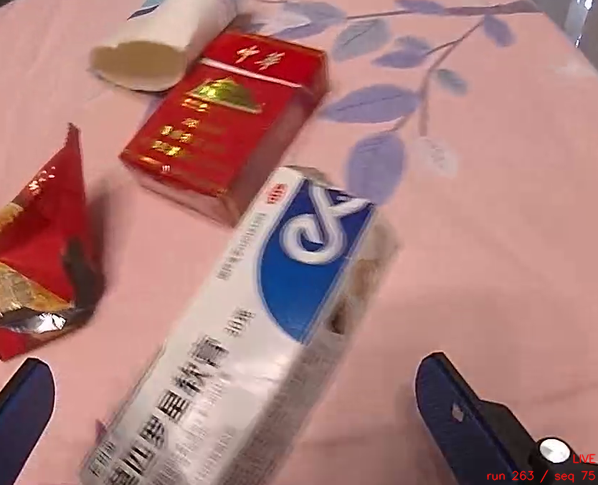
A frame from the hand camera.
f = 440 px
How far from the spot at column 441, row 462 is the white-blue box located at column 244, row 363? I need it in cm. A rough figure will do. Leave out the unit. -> 7
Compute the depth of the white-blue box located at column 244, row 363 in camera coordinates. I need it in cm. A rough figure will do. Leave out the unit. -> 13
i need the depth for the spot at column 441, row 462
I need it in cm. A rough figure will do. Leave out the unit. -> 13
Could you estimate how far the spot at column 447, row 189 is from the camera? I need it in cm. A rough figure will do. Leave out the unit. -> 17
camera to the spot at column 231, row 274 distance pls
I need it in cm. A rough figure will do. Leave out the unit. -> 14
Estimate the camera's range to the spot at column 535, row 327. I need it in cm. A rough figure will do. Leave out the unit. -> 14
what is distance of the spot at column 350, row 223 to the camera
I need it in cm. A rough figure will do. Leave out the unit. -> 15
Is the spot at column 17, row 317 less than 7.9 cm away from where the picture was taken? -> no
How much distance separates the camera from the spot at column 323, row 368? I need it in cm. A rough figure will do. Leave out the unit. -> 14
